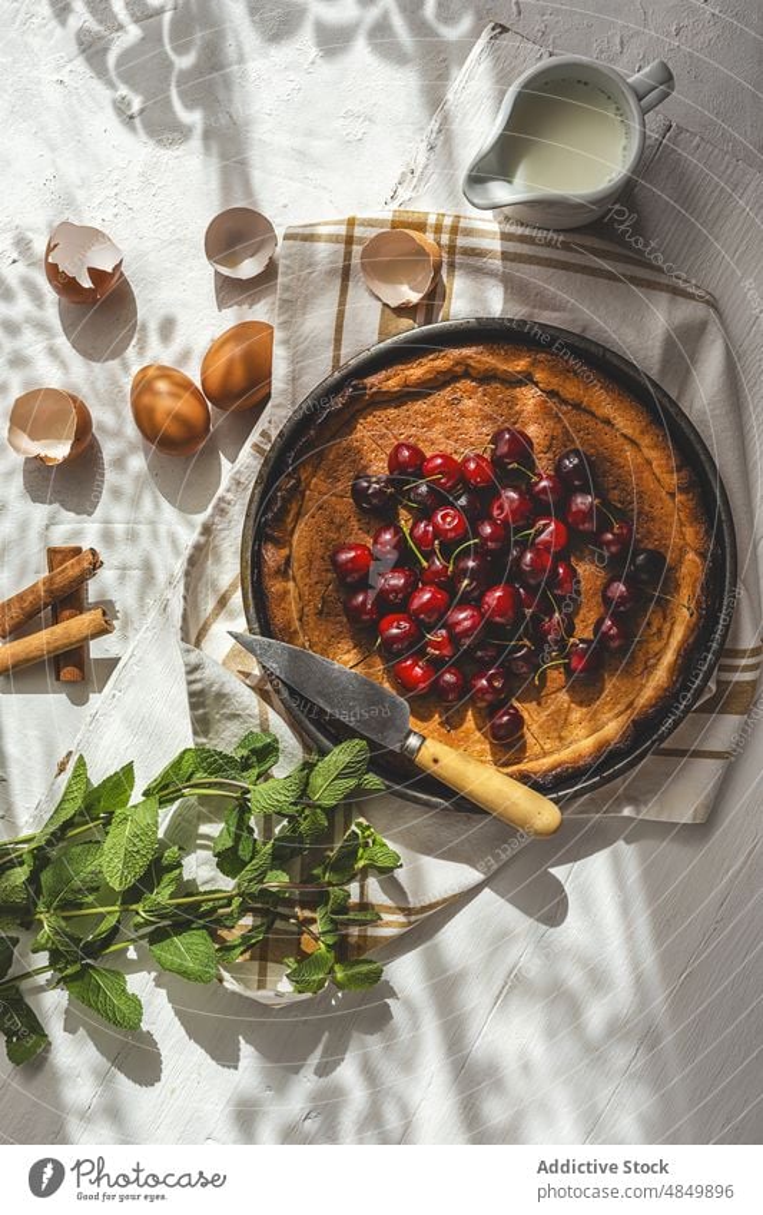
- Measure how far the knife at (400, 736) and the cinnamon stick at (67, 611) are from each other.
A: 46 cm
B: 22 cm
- B
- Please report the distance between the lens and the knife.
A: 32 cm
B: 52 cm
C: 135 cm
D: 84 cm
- D
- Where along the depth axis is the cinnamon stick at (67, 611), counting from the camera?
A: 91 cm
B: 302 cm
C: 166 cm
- A
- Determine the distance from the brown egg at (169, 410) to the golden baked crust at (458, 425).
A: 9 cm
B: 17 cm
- B
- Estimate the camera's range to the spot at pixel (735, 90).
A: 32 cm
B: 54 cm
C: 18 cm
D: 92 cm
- D
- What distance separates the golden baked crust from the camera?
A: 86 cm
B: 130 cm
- A
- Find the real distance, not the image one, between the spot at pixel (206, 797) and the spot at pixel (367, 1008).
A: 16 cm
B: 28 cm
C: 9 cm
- A
